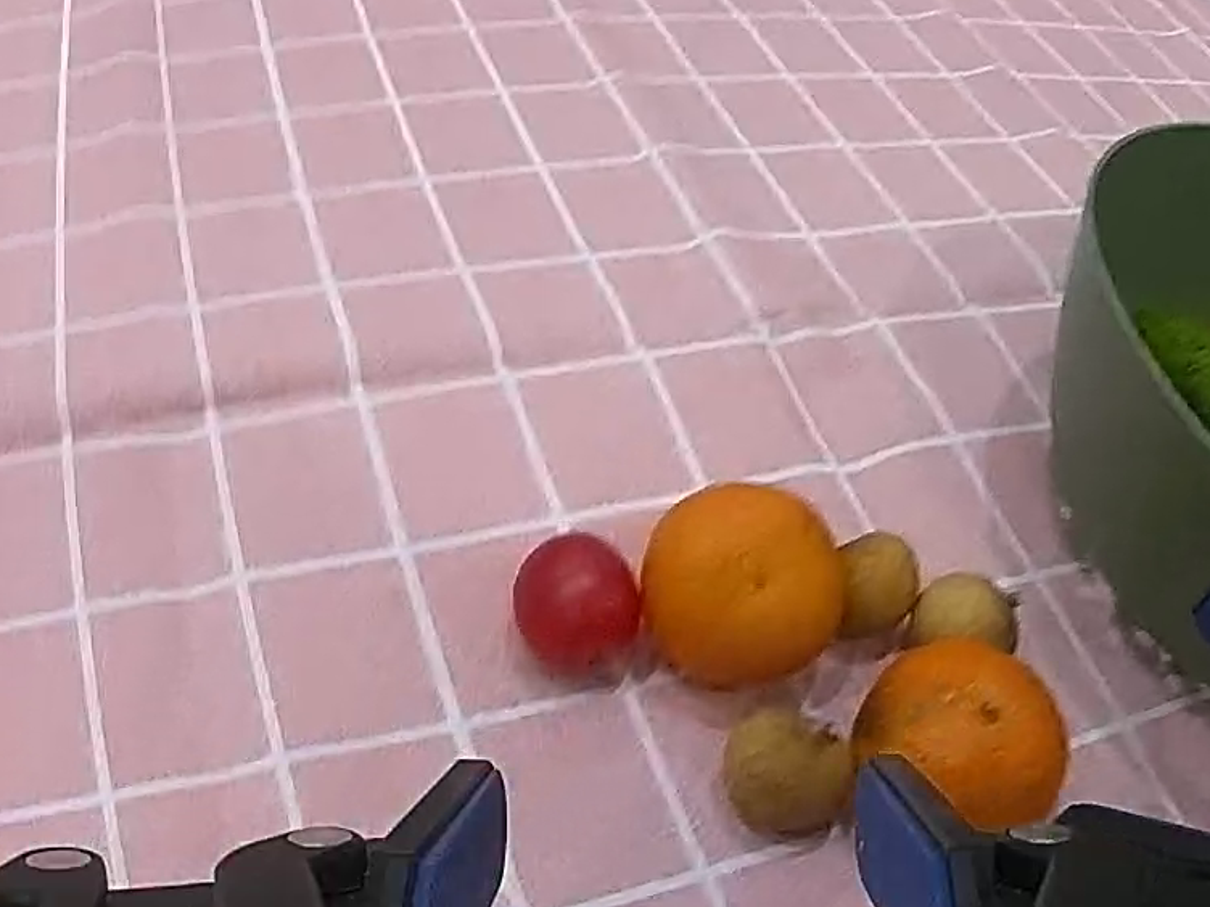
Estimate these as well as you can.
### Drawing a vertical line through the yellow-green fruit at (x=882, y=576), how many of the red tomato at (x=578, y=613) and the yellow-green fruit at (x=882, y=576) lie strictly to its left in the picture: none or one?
one

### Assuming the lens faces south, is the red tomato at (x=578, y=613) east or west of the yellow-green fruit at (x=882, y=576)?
east

